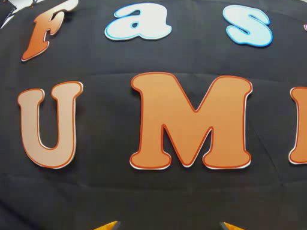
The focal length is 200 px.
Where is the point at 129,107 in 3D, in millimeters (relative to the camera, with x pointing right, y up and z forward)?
(-72, 26, 566)

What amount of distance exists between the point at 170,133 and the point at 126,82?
21.9 cm

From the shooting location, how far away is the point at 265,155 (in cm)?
53.7

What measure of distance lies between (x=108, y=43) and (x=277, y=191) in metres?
0.816

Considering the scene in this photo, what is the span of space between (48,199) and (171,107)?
57.0cm

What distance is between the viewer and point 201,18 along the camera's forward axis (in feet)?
1.937

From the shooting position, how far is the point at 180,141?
542mm

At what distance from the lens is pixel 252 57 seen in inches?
22.21

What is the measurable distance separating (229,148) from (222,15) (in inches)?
21.37

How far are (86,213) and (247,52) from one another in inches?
32.70

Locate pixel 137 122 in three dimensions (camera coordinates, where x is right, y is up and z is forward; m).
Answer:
(-0.049, -0.026, 0.560)

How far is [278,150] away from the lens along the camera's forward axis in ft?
1.752

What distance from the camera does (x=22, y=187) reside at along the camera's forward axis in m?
0.561

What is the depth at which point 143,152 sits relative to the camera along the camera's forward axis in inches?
21.52

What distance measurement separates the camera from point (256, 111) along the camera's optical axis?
0.549 metres

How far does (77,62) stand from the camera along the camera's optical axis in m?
0.587

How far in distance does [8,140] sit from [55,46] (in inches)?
17.01

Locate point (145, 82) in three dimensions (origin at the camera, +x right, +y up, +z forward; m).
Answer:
(-0.025, 0.110, 0.568)
